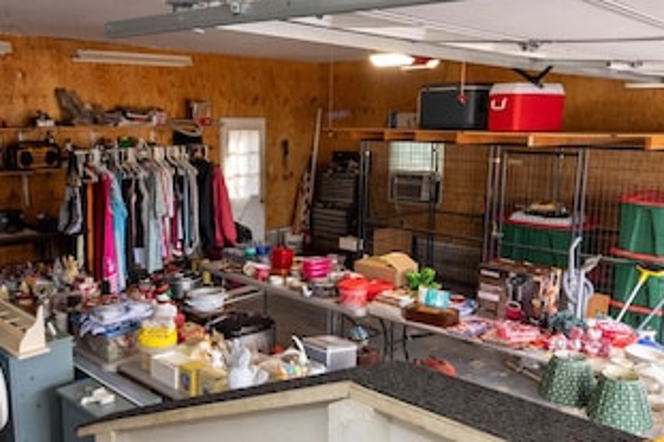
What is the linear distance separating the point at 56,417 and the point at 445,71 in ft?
20.7

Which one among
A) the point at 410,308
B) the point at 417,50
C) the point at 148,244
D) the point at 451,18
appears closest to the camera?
the point at 451,18

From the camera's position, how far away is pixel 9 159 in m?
5.67

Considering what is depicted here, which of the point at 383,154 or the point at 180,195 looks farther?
the point at 383,154

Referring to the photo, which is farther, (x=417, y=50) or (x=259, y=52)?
(x=259, y=52)

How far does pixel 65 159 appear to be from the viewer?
236 inches

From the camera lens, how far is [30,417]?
305cm

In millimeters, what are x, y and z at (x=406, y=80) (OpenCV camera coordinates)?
(899, -1775, 8433)

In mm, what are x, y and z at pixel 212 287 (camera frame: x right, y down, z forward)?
(-847, 465, 4457)

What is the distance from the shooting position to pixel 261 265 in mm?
4993

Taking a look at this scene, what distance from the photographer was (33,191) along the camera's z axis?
6.00m

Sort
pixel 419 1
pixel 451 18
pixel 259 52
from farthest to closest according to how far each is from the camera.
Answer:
1. pixel 259 52
2. pixel 451 18
3. pixel 419 1

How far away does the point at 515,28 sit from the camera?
2426 millimetres

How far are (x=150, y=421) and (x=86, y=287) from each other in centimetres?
288

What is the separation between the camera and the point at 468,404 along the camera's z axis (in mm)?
882

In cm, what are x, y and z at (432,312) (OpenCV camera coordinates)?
(57, 55, 395)

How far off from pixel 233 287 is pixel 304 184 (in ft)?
12.4

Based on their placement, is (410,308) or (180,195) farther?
(180,195)

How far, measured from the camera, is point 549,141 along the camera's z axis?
5523mm

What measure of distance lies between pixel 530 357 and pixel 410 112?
5.19 meters

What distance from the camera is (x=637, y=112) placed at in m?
6.94

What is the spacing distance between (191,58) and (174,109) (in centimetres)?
61

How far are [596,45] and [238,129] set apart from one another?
5.59 meters
